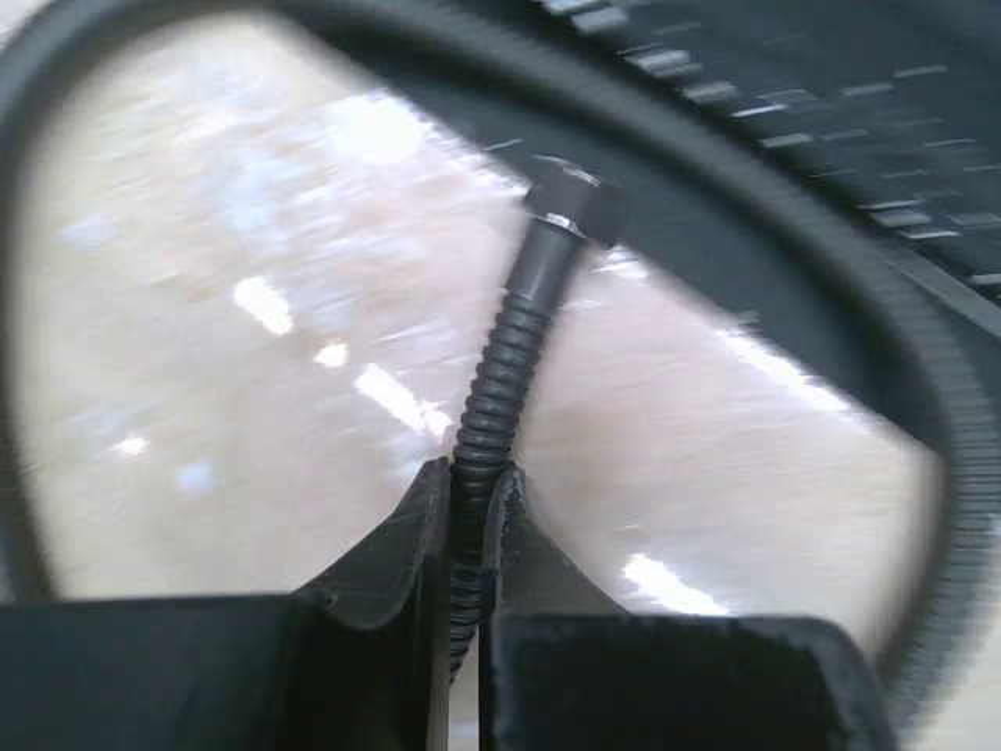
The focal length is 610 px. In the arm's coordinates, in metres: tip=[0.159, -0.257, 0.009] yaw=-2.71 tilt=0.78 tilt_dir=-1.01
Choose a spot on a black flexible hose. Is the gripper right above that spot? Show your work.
Black flexible hose: at (74, 32)
Spot straight below the gripper: (478, 478)
Error right in the image ≈ -0.105 m
Error up in the image ≈ 0.112 m
Image right, in the arm's axes = (cos(yaw), sin(yaw)) = (cos(-2.71), sin(-2.71)) = (-0.908, -0.418)
Image up, in the arm's axes = (-sin(yaw), cos(yaw)) = (0.418, -0.908)
Move = error right * image right + error up * image up = -0.105 * (-0.908, -0.418) + 0.112 * (0.418, -0.908) = (0.142, -0.058) m
New position = tip + move = (0.159, -0.257) + (0.142, -0.058) = (0.301, -0.315) m
Length of the move = sqrt(0.142^2 + (-0.058)^2) = 0.153 m
Lined up (within 0.02 m)? 0.153 >= 0.02, so no
